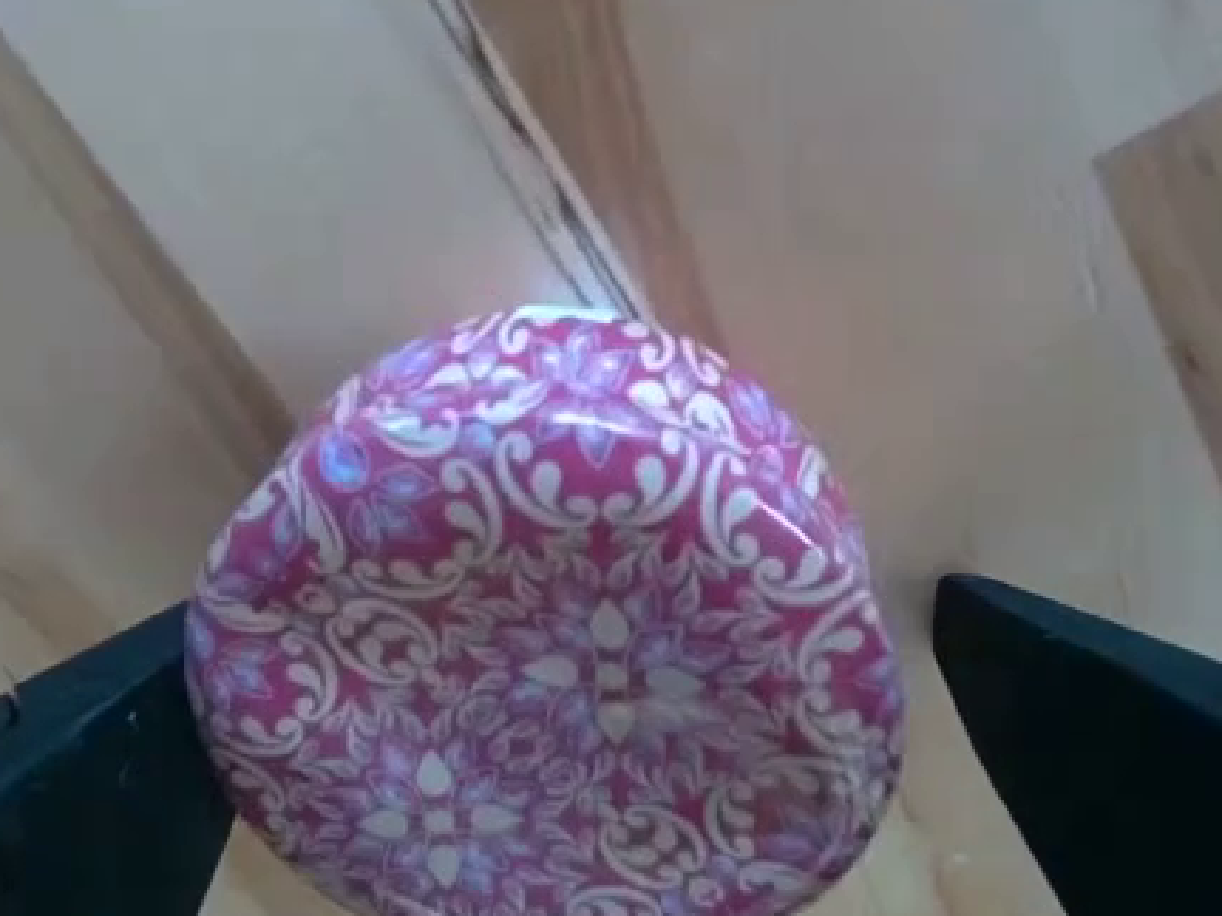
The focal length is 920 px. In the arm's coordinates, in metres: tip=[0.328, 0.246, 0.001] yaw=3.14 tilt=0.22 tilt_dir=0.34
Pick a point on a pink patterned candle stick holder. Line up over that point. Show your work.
Pink patterned candle stick holder: at (557, 690)
Where the gripper would land: (631, 608)
Offset right in the image: about -0.002 m
Offset up in the image: about 0.013 m (as if seen from straight overhead; perspective puts the point's pixel below the landing spot)
Image right, in the arm's axes = (cos(yaw), sin(yaw)) = (cos(3.14), sin(3.14)) = (-1.000, 0.002)
Image up, in the arm's axes = (-sin(yaw), cos(yaw)) = (-0.002, -1.000)
Move = offset right * image right + offset up * image up = -0.002 * (-1.000, 0.002) + 0.013 * (-0.002, -1.000) = (0.002, -0.013) m
Goal = tip + move = (0.328, 0.246) + (0.002, -0.013) = (0.330, 0.233) m
Length of the move = sqrt(0.002^2 + (-0.013)^2) = 0.013 m
Lined up already (within 0.02 m)? 0.013 < 0.02, so yes
